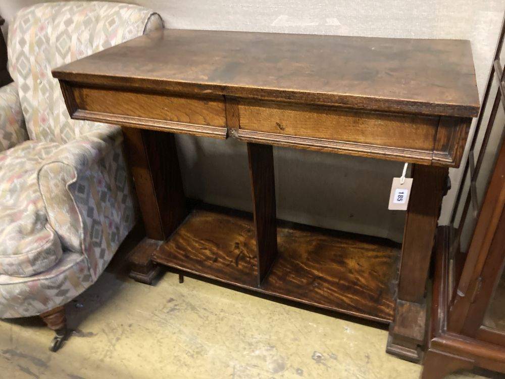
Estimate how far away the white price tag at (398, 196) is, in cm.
92.4
